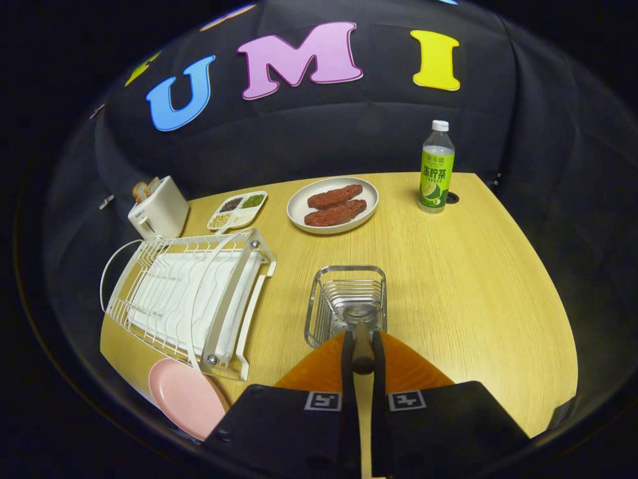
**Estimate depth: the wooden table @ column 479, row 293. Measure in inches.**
9.7in.

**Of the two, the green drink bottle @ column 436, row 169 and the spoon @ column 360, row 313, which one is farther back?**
The green drink bottle is further away.

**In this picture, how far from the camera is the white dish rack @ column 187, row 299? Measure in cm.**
I'd say 35.5cm.

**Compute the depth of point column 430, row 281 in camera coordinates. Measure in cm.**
The camera is 28.6cm from point column 430, row 281.

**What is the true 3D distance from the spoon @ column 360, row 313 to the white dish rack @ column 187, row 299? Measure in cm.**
Best guess: 33.4cm.

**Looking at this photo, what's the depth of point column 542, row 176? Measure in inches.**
I'd estimate 16.4in.

